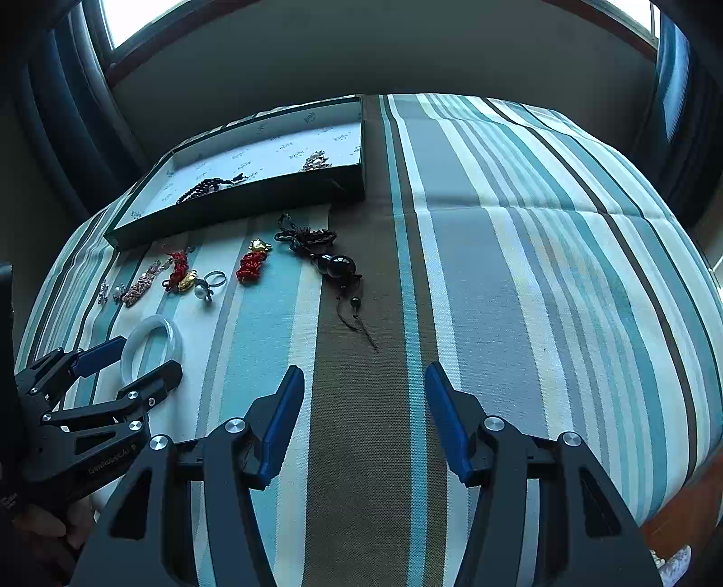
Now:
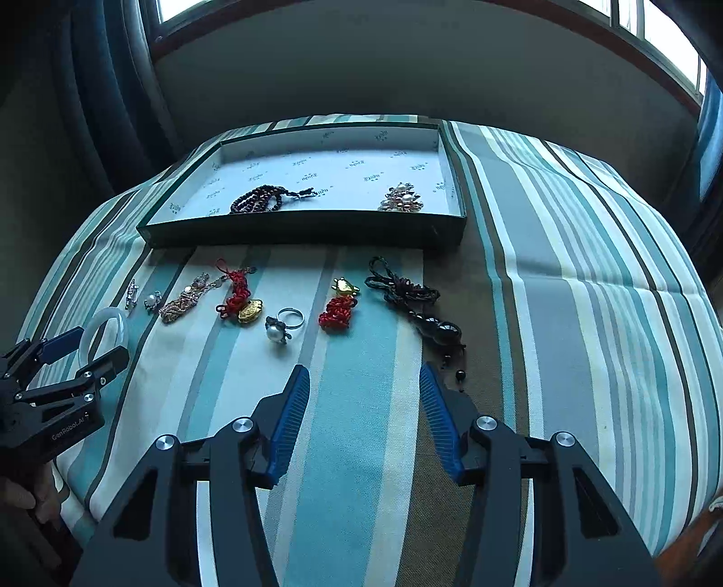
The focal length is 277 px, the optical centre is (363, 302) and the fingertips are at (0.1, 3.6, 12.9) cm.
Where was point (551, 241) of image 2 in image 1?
[471, 177]
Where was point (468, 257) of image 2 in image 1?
[374, 201]
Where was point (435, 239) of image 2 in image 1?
[339, 191]
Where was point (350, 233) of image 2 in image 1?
[269, 201]
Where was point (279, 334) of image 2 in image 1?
[204, 291]
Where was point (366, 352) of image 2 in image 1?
[273, 295]
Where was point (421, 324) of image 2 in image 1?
[319, 263]
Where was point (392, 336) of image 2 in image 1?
[296, 278]
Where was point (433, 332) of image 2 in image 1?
[327, 267]
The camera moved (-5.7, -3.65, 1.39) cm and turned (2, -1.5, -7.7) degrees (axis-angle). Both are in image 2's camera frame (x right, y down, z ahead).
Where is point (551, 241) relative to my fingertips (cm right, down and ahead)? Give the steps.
Match in image 1: (471, 177)
Lens distortion: too large to triangulate
Depth by eye ≈ 21.3 cm
Right of the camera ≈ 17.9 cm
Down from the camera ≈ -5.8 cm
From the fingertips = (right, down, depth) - fingertips = (17.9, -5.8, 21.3) - (0.1, 3.6, 12.9) = (17.8, -9.4, 8.4) cm
Would the fingertips close on that exact spot? no
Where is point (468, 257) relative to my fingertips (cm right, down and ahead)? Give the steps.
Match in image 1: (374, 201)
Lens distortion: too large to triangulate
Depth by eye ≈ 20.3 cm
Right of the camera ≈ 8.3 cm
Down from the camera ≈ -3.5 cm
From the fingertips = (right, down, depth) - fingertips = (8.3, -3.5, 20.3) - (0.1, 3.6, 12.9) = (8.2, -7.1, 7.4) cm
Would the fingertips close on that exact spot? no
